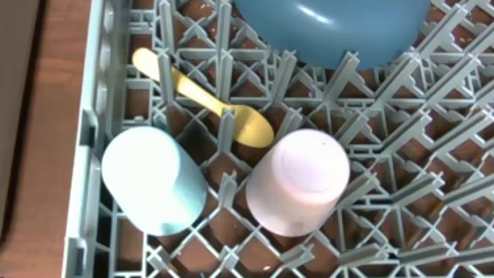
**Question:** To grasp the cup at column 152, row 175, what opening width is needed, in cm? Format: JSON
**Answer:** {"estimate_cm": 5.9}

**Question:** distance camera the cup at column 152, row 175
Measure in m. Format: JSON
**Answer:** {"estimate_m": 0.295}

